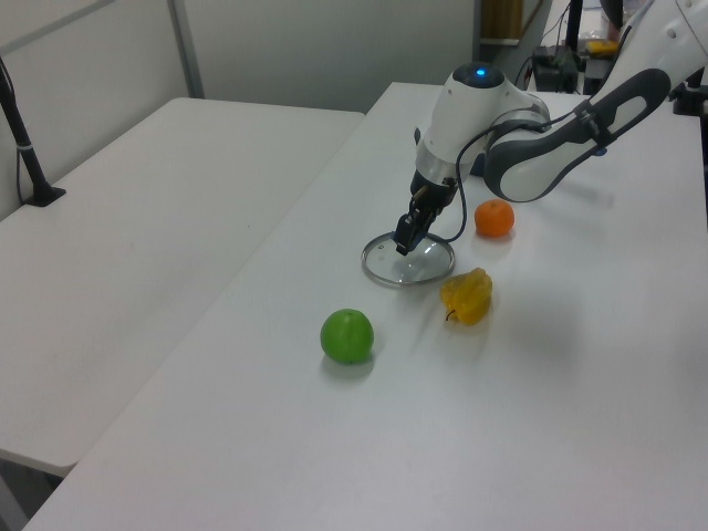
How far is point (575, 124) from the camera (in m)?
0.864
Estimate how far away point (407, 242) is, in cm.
111.7
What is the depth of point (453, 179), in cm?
102.7
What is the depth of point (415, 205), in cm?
109.0
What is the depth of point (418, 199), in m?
1.080
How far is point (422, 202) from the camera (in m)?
1.080
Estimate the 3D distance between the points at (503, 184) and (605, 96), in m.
0.167
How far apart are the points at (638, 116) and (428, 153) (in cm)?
29.5
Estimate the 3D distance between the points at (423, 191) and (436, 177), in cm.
4.5
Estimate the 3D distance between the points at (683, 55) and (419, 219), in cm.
44.4
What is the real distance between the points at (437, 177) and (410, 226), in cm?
9.7
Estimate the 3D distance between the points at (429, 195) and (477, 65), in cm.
21.2
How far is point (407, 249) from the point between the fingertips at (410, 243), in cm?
4.2
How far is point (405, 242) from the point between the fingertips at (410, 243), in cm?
8.5
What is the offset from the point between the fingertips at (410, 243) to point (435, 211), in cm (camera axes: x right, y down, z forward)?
3.6, -5.2, -5.8
